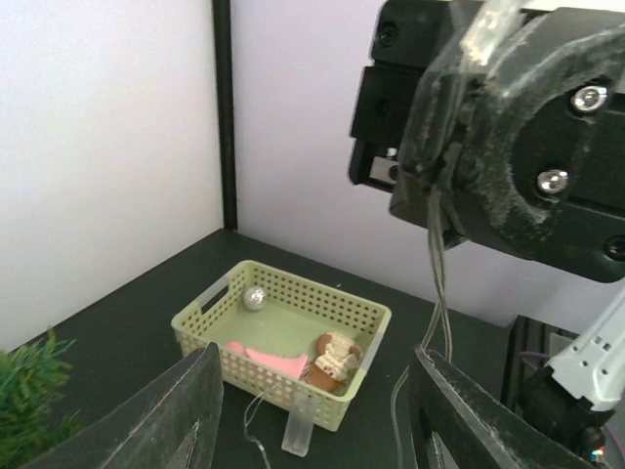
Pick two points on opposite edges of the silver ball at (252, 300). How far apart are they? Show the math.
Physical span ≈ 4.7 cm
Edges: (246, 307), (264, 289)
Apparent span = √((264 - 246)² + (307 - 289)²) = 25 px
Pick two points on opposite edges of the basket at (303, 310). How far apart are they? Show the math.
Physical span ≈ 21.6 cm
Edges: (248, 391), (301, 278)
Apparent span = √((301 - 248)² + (391 - 278)²) = 125 px
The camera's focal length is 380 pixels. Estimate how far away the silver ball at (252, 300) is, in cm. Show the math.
Depth = focal length · physical span / apparent span = 380 · 4.7 / 25 = 71.4 cm
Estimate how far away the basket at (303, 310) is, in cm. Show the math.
Depth = focal length · physical span / apparent span = 380 · 21.6 / 125 = 65.7 cm
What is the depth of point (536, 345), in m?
0.700
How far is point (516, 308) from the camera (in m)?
0.772
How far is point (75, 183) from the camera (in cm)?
64.6
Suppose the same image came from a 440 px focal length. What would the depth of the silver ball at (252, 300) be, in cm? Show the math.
Depth = focal length · physical span / apparent span = 440 · 4.7 / 25 = 82.7 cm
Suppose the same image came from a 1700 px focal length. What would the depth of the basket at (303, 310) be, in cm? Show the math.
Depth = focal length · physical span / apparent span = 1700 · 21.6 / 125 = 293.8 cm
